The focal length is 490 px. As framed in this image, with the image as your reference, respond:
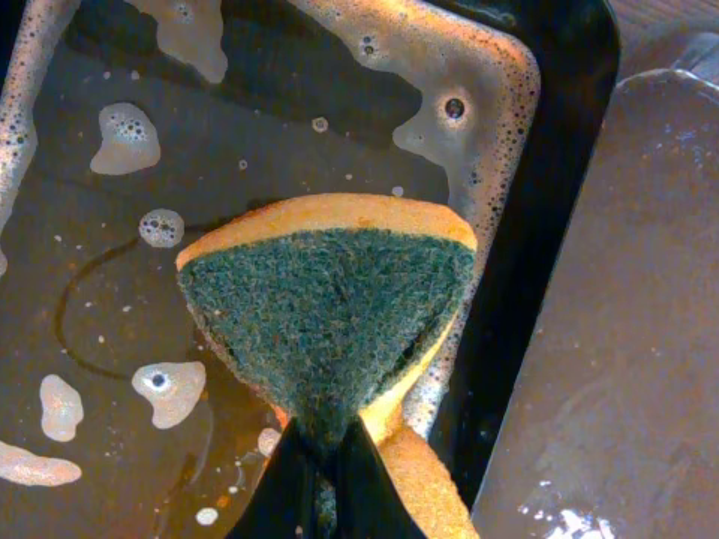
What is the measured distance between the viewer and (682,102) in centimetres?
20.0

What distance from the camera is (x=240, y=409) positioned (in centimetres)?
17.3

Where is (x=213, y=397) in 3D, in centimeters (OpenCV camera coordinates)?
(-5.3, 4.6, 17.1)

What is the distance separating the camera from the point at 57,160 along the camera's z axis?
15.5cm

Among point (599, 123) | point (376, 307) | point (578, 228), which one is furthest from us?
point (578, 228)

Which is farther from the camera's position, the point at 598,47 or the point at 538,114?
the point at 538,114

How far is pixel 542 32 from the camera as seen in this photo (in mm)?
171

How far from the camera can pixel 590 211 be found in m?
0.196

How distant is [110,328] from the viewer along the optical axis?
16.2 cm

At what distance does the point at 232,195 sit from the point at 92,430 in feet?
0.316

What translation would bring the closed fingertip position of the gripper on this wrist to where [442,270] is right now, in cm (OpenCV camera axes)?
(2.3, -3.4, 0.0)

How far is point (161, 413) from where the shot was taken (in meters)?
0.168

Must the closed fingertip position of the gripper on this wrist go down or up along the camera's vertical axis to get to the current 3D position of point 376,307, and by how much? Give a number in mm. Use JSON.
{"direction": "up", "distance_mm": 27}

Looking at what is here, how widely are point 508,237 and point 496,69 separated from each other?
6.1 centimetres

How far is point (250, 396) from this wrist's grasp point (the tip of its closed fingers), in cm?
8.7

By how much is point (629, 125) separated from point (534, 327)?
100 mm

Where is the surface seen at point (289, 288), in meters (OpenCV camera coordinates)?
(-0.013, 0.004, 0.091)

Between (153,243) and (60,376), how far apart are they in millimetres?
56

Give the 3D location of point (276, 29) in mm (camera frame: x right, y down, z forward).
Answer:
(-29, -82, 164)

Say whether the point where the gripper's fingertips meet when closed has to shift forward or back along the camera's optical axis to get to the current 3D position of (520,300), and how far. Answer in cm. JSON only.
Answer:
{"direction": "forward", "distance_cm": 7.0}

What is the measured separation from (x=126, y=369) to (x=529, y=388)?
0.501 feet

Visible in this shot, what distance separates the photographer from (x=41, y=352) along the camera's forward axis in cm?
15.9

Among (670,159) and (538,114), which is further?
(670,159)

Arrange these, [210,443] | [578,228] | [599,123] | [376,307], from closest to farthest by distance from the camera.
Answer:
[376,307] → [599,123] → [210,443] → [578,228]

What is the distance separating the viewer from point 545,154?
172mm

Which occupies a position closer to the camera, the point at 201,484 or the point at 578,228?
the point at 201,484

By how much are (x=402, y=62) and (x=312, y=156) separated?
0.153 feet
